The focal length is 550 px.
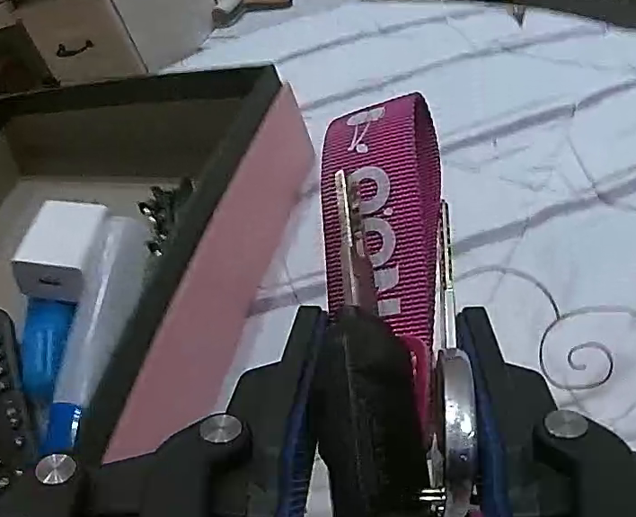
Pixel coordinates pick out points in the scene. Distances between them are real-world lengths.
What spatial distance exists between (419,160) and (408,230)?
1.7 cm

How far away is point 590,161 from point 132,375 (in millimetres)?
208

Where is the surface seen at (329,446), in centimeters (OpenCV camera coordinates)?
(0.1, 3.3, 9.5)

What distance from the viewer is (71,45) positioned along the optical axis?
3.130 ft

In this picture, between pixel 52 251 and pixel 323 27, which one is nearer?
pixel 52 251

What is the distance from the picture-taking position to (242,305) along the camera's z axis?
229mm

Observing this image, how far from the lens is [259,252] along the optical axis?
239 mm

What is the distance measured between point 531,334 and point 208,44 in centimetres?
101.7

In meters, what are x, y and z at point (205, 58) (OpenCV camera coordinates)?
(-0.088, -0.148, 0.395)

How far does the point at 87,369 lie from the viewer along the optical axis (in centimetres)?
21.0

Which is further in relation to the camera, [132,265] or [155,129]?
[155,129]

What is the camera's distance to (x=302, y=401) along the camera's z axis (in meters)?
0.091

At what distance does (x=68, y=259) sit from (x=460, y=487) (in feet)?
0.695

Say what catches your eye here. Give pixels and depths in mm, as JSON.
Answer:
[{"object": "keys", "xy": [375, 415], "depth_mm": 95}]

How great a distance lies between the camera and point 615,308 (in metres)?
0.181

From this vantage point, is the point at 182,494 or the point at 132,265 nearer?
the point at 182,494

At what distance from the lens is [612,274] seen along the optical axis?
190 millimetres

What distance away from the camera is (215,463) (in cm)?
7.4
